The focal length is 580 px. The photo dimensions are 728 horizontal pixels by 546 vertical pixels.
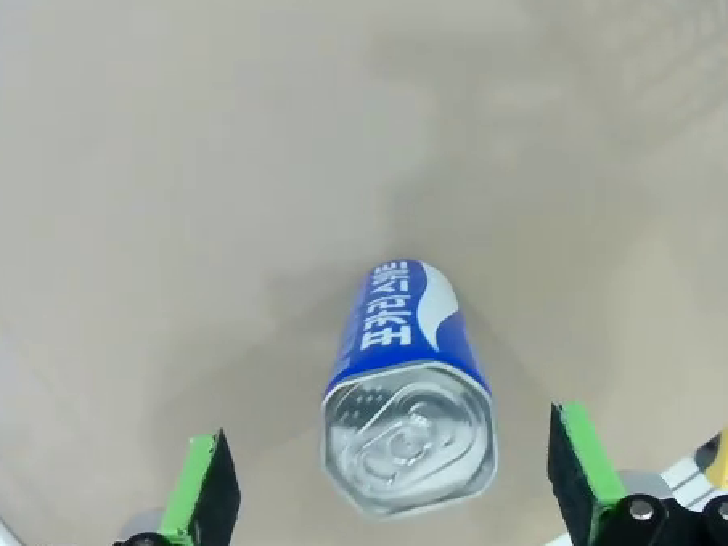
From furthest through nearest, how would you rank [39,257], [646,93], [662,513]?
1. [39,257]
2. [646,93]
3. [662,513]

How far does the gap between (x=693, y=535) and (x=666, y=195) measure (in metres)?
0.214

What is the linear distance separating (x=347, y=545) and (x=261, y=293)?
15.9 centimetres

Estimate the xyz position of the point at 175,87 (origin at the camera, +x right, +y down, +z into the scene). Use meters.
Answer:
(-0.092, -0.090, 0.263)

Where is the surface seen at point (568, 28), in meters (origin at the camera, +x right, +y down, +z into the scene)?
(0.096, -0.116, 0.246)

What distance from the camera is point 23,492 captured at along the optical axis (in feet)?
1.064

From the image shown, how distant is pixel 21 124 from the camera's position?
270mm

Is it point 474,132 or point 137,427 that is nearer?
point 474,132

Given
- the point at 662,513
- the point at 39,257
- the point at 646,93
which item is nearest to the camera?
the point at 662,513

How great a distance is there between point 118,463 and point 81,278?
0.371ft

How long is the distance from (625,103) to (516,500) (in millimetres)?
220

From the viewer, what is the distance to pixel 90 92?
26.5cm

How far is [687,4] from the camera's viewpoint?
0.238 meters

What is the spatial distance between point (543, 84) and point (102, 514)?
0.356 meters

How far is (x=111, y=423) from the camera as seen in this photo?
306 mm

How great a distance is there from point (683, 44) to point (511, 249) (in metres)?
0.138

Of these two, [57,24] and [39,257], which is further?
[39,257]

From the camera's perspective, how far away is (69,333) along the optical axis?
0.295 metres

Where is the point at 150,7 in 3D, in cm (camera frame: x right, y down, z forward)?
(-10.6, -13.1, 25.4)

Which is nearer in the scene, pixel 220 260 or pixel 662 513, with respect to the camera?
pixel 662 513

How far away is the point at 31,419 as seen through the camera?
310 mm

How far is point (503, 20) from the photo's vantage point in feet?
0.812

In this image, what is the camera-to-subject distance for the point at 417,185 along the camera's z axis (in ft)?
0.878
